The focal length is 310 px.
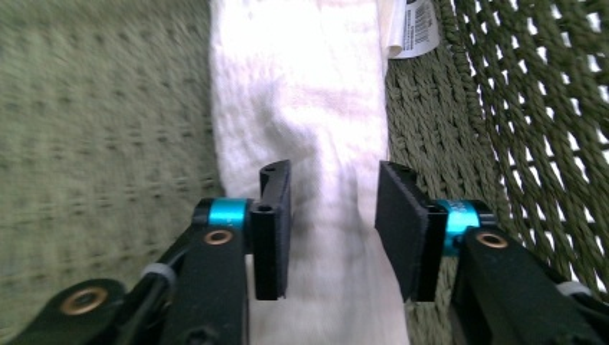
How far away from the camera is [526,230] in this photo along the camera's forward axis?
5.69 inches

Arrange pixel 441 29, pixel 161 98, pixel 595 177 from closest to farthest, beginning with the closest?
pixel 595 177 < pixel 161 98 < pixel 441 29

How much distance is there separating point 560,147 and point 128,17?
19.6cm

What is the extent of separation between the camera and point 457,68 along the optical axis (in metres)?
0.163

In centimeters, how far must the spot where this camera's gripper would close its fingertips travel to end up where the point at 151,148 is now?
8.3

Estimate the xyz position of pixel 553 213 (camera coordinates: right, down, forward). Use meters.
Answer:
(0.104, 0.017, 0.129)

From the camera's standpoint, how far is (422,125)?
15.5 cm

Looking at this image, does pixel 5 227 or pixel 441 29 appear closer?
pixel 5 227

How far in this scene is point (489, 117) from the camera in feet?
0.507

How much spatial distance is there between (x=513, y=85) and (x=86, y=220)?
19.3 cm

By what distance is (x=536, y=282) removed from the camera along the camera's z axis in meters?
0.058

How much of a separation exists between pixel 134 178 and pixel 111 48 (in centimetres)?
6.3

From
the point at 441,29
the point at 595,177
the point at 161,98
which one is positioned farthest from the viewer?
the point at 441,29

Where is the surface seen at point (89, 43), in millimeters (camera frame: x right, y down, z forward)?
(-98, -59, 142)

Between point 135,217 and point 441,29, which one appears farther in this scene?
point 441,29

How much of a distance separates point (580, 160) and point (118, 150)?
185 mm

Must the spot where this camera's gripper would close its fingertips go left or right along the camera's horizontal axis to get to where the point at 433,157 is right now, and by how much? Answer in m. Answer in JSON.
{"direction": "right", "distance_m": 0.053}

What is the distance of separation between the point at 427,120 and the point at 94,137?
15.5cm

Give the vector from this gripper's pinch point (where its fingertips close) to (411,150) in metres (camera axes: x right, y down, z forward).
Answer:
(0.042, -0.018, 0.038)

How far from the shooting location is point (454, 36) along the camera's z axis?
164 mm

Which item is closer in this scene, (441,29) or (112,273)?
(112,273)

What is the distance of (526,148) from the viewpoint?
0.449 feet

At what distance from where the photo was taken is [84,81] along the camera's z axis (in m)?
0.138

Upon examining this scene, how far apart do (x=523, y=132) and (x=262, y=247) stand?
0.422 ft

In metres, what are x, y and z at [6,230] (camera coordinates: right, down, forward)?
(-0.120, 0.023, 0.125)

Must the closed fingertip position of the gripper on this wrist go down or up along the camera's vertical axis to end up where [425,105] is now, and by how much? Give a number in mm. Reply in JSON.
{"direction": "up", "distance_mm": 41}

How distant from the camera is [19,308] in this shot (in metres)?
0.120
